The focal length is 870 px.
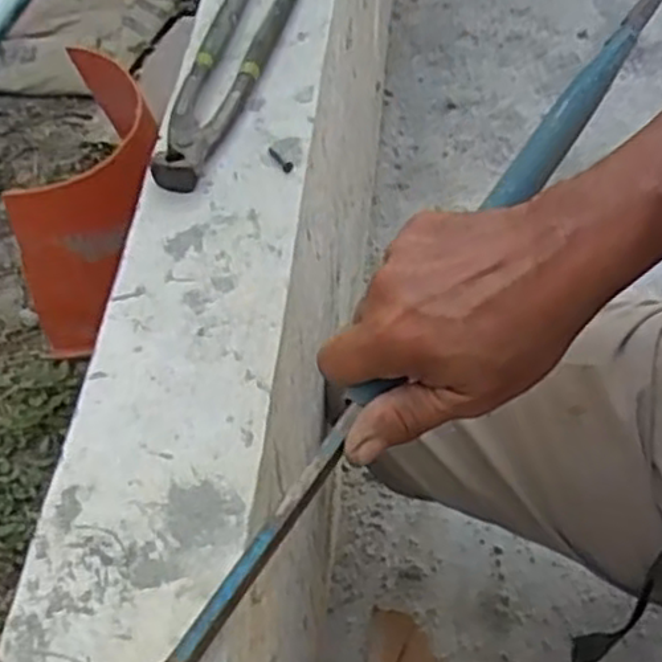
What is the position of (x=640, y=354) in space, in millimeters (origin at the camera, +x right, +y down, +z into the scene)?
(201, 15, 551)

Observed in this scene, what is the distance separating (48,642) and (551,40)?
116.6 centimetres

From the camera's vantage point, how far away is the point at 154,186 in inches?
21.04

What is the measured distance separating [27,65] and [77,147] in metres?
0.144

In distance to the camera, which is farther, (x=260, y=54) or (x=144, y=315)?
(x=260, y=54)

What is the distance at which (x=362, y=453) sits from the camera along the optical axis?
39.1cm

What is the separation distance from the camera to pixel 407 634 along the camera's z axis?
29.51 inches

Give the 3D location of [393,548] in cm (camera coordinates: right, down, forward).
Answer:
(5.9, 20.4, 80.6)

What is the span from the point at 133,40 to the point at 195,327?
0.689 metres

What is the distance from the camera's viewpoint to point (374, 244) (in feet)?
3.427

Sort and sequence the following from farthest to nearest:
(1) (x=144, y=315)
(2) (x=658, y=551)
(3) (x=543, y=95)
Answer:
(3) (x=543, y=95)
(2) (x=658, y=551)
(1) (x=144, y=315)

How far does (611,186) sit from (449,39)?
99.0 centimetres

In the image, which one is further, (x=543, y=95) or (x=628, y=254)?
(x=543, y=95)

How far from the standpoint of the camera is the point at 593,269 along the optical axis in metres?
0.373

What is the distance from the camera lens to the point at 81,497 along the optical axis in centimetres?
41.7

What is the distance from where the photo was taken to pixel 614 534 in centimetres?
54.5

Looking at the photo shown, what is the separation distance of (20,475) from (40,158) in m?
0.387

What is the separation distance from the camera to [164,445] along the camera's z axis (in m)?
0.432

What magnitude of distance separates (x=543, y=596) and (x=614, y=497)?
274 millimetres

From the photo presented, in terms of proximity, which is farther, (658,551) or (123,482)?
(658,551)

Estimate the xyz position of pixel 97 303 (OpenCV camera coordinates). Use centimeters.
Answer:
(-21.2, -2.4, 80.9)

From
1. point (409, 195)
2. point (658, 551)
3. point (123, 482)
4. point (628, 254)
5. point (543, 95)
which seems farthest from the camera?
point (543, 95)

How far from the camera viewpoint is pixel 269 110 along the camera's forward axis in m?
0.577
